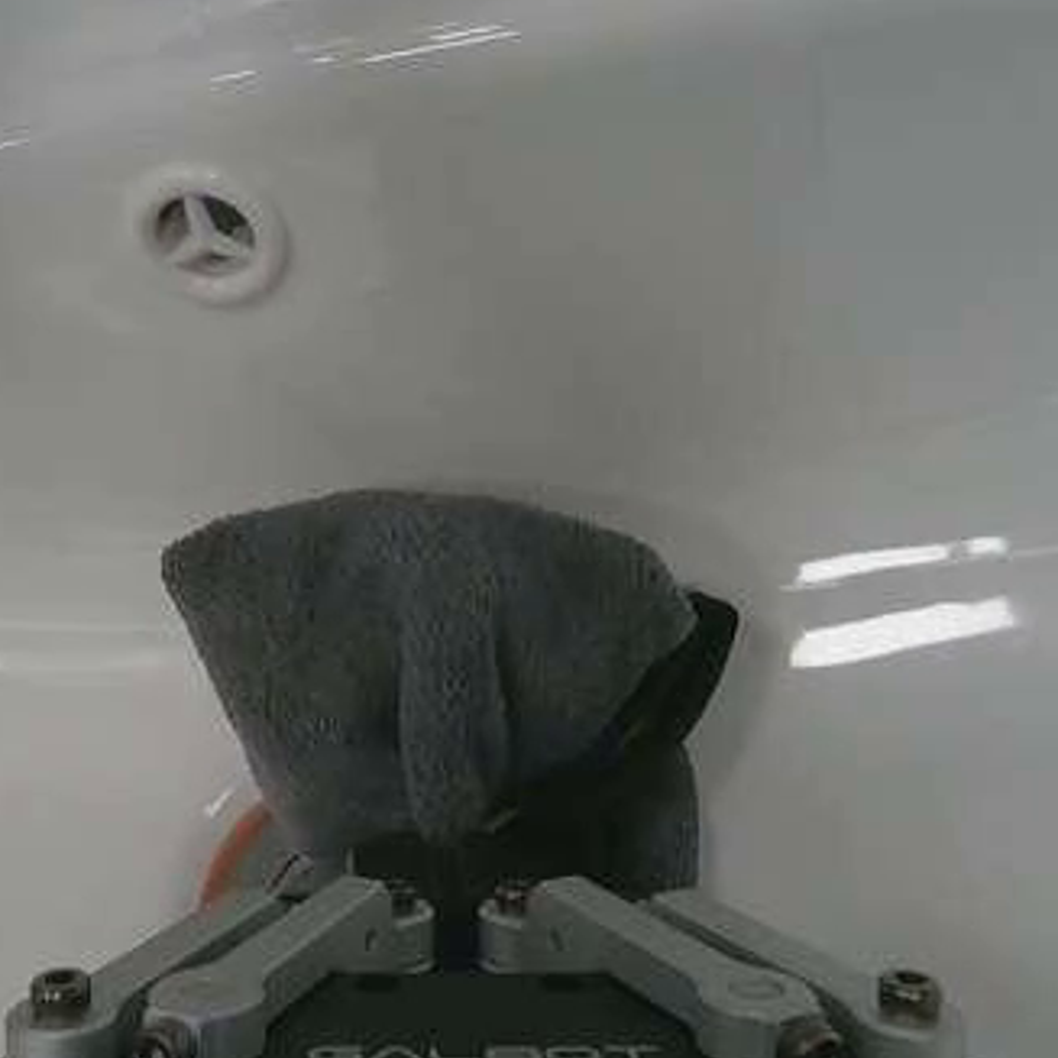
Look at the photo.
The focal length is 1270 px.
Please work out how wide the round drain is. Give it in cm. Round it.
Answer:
Maybe 3 cm.
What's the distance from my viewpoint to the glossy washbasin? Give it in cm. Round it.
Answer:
Depth: 20 cm.
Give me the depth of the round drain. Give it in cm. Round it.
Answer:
It's about 23 cm away.
